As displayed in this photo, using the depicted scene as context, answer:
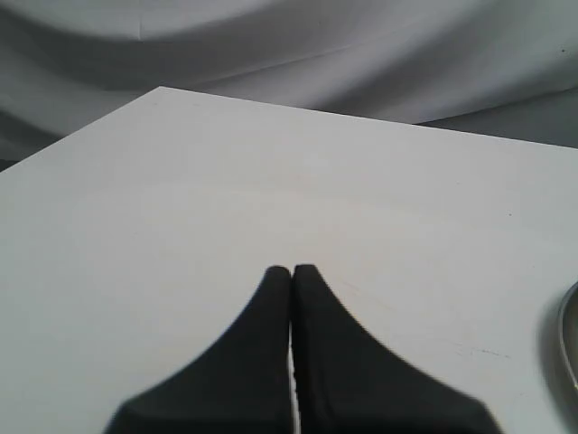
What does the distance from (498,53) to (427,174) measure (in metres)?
0.406

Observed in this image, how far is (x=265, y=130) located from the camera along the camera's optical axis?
65.1 centimetres

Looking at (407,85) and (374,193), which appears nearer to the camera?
(374,193)

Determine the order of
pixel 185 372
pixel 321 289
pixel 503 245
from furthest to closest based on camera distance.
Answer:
1. pixel 503 245
2. pixel 321 289
3. pixel 185 372

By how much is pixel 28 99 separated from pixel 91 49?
24.8 centimetres

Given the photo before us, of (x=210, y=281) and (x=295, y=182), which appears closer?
(x=210, y=281)

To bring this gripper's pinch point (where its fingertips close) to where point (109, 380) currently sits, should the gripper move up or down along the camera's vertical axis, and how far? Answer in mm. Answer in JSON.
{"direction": "down", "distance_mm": 89}

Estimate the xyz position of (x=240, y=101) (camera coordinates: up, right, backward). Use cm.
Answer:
(15.9, -7.8, -74.4)

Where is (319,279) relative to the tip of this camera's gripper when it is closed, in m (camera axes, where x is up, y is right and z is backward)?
(0.012, 0.006, 0.016)

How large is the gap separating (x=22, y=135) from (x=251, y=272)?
1.012 metres

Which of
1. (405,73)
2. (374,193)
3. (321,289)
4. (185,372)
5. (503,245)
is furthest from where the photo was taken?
(405,73)

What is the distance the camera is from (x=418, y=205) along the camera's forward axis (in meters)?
0.496

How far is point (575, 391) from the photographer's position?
0.956 ft

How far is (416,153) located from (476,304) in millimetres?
282

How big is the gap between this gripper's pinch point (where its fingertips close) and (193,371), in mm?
55

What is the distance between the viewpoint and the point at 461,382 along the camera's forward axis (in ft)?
1.014

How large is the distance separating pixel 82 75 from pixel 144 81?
0.153 meters

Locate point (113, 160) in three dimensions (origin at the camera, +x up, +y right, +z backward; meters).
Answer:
(0.044, -0.213, -0.548)

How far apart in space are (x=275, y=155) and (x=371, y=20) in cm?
41.2

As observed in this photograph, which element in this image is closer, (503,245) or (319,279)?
(319,279)

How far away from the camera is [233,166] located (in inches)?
21.77

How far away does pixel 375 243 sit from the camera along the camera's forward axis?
0.435m

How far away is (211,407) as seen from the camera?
5.4 cm

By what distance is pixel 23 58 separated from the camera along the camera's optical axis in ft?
3.390

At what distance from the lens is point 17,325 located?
33.1cm

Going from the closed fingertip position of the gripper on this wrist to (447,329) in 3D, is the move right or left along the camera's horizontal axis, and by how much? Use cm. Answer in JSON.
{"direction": "right", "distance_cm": 12.3}

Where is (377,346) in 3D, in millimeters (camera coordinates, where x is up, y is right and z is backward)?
(-26, 16, -77)
